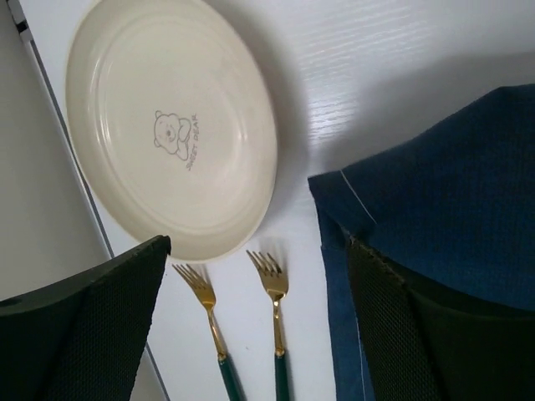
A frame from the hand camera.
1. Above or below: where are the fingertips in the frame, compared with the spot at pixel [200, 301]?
In the frame, the fingertips are above the spot at pixel [200, 301].
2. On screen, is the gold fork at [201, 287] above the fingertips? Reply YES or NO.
NO.
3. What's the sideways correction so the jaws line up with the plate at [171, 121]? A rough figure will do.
From here, 7 cm to the left.
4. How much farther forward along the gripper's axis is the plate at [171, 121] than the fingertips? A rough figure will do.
Roughly 13 cm ahead of the tips.
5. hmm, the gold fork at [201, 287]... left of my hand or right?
Left, that's it.
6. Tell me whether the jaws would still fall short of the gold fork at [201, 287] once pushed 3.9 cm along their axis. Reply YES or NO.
YES
